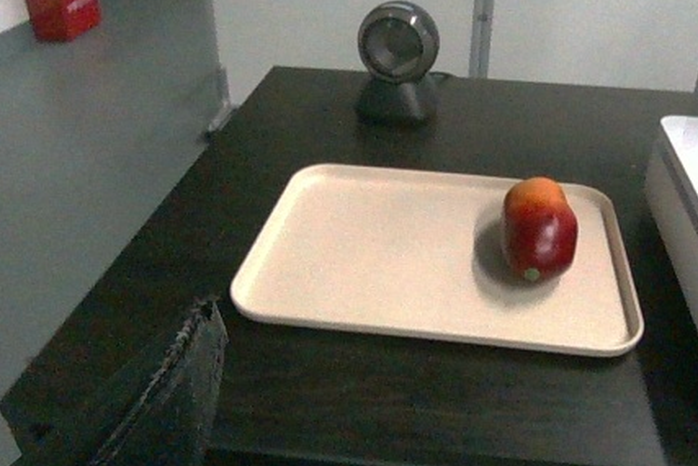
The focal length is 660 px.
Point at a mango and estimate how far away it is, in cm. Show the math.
Position in the image: (540, 228)
Edges: (502, 229), (577, 229)
Span in pixels = 577 - 502 = 75 px
Real span ~ 5.7 cm
Distance = focal length * real span / span in pixels = 660 * 5.7 / 75 = 50.2 cm
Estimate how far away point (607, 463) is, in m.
0.380
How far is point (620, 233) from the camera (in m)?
0.579
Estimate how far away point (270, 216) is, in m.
0.562
